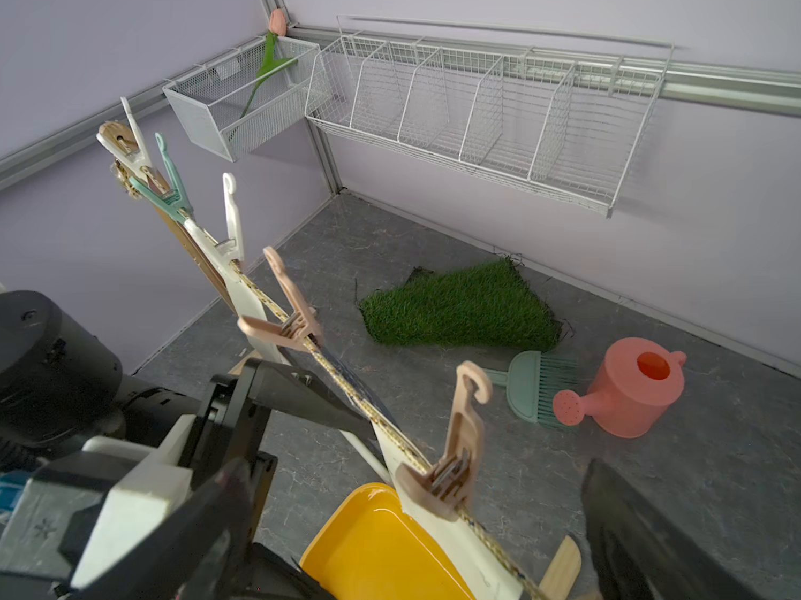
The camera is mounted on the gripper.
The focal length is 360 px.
### Relative to the hand, does the beige clothespin near <458, 464> fall on the left or right? Use a full sentence.
To center on the beige clothespin near <458, 464>, the arm must translate right.

### Give the along-axis distance from the fingertip plane to the beige clothespin near <458, 464>. Use a full sentence.
Only counting the approach direction, the beige clothespin near <458, 464> is forward of the fingertip plane by 1.1 inches.

